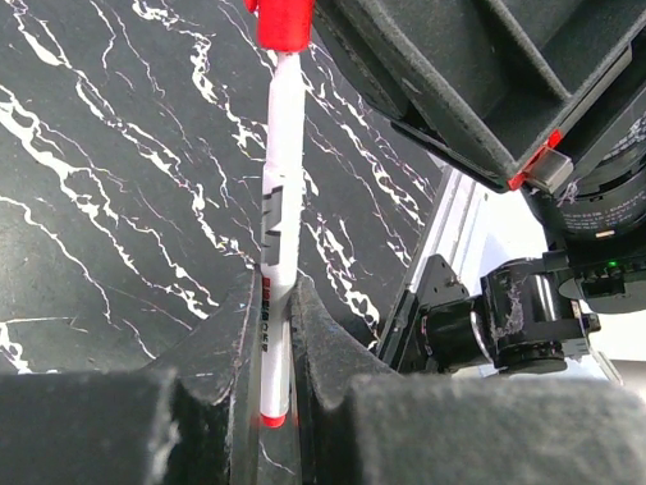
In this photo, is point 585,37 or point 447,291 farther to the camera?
point 447,291

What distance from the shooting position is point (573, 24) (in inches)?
5.17

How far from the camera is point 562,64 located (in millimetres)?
130

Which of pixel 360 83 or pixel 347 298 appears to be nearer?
pixel 360 83

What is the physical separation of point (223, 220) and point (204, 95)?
0.108m

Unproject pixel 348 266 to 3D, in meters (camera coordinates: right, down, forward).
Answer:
(0.022, 0.021, 0.453)

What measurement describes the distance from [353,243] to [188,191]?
0.175 m

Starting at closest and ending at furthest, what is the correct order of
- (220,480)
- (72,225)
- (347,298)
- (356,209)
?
(220,480), (72,225), (347,298), (356,209)

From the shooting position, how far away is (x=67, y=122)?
29.8 cm

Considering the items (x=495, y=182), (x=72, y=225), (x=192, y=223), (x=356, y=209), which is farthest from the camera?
(x=356, y=209)

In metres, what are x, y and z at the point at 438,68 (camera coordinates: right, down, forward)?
(0.026, -0.040, 0.116)

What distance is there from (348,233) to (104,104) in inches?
9.41

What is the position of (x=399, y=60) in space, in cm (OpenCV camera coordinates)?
(1.6, -3.9, 10.8)

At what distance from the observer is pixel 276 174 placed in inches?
4.73

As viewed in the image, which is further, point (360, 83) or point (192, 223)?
point (192, 223)

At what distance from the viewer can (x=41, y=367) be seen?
246mm

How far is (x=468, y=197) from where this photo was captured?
26.67 inches

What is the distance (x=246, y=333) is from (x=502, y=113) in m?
0.087

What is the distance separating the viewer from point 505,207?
730 mm

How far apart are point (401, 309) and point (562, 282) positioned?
22.2 cm

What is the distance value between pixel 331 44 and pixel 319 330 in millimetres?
80

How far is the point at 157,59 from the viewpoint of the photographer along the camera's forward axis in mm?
368

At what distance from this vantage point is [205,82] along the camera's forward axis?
0.396 meters
